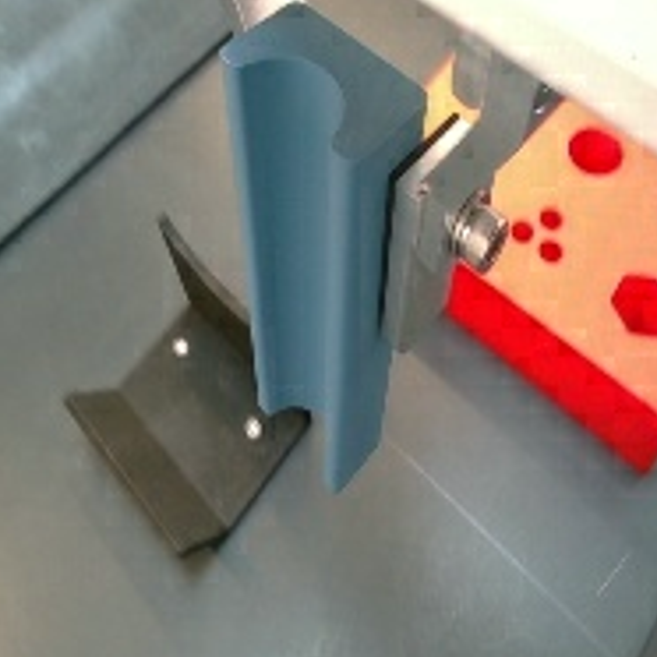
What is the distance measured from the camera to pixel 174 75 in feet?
1.727

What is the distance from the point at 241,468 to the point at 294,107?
0.835 ft

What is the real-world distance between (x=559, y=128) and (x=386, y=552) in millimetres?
247

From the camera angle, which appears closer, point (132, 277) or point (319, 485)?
point (319, 485)

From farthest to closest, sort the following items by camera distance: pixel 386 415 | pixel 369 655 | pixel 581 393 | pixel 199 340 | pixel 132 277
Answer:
pixel 132 277
pixel 199 340
pixel 386 415
pixel 581 393
pixel 369 655

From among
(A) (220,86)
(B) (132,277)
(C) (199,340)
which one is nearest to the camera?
(C) (199,340)

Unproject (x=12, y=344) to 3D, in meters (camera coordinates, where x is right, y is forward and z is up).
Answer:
(-0.245, 0.420, -0.009)

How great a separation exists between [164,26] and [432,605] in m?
0.448

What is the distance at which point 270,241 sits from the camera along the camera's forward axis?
0.461 ft

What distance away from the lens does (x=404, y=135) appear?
109mm

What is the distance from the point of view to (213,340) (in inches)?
15.45

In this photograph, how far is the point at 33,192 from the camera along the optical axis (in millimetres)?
473

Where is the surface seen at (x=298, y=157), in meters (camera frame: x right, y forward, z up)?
(-0.007, 0.128, 0.029)

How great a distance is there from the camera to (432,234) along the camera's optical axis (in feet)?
0.356

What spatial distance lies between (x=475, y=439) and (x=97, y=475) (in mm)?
250

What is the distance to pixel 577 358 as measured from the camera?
0.316 metres

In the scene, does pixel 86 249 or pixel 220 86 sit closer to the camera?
pixel 86 249

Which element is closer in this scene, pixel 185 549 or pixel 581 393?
pixel 185 549

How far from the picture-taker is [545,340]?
12.91 inches

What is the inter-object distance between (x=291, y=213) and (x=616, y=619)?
0.270 metres

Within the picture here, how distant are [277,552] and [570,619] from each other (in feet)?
0.553

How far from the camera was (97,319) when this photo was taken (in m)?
0.422

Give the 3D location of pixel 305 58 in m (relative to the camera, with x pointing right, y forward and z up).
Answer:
(-0.005, 0.116, 0.042)
